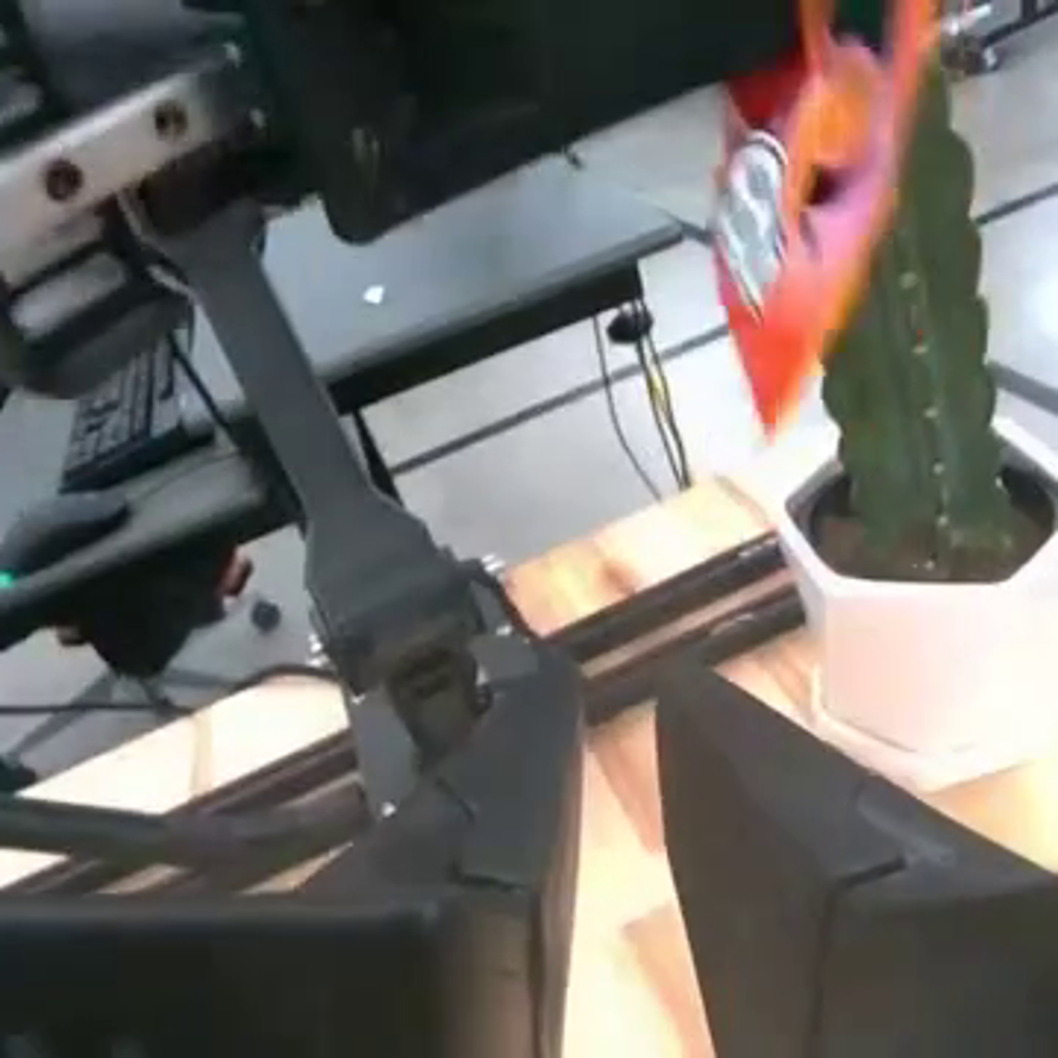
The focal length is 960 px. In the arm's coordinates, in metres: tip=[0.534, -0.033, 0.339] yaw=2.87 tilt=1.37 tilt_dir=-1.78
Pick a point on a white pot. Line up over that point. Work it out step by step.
White pot: pixel (938, 601)
Spot straight below the gripper: below the picture
Offset right in the picture: about 0.104 m
Offset up in the picture: about 0.238 m
Picture right, in the arm's axes = (cos(yaw), sin(yaw)) = (cos(2.87), sin(2.87)) = (-0.963, 0.268)
Picture up, in the arm's axes = (-sin(yaw), cos(yaw)) = (-0.268, -0.963)
Move = offset right * picture right + offset up * picture up = 0.104 * (-0.963, 0.268) + 0.238 * (-0.268, -0.963) = (-0.164, -0.201) m
New position = tip + move = (0.534, -0.033) + (-0.164, -0.201) = (0.370, -0.234) m
Length of the move = sqrt((-0.164)^2 + (-0.201)^2) = 0.259 m
Lined up already (within 0.02 m)? 0.259 >= 0.02, so no
